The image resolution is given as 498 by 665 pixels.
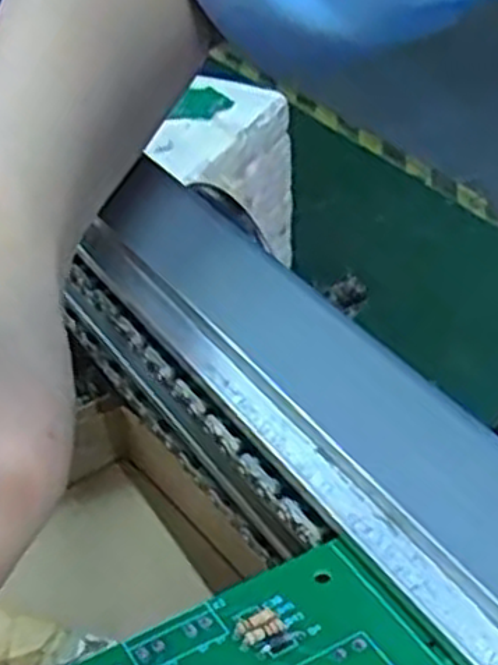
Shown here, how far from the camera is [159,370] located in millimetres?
281

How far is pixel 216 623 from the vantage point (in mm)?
200

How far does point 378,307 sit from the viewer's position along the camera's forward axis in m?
1.896

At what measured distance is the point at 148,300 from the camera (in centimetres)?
29.5

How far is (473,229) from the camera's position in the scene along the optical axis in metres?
1.959

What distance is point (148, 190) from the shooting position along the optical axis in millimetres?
329

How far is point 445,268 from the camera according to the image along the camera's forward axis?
76.56 inches

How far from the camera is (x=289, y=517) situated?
0.757ft
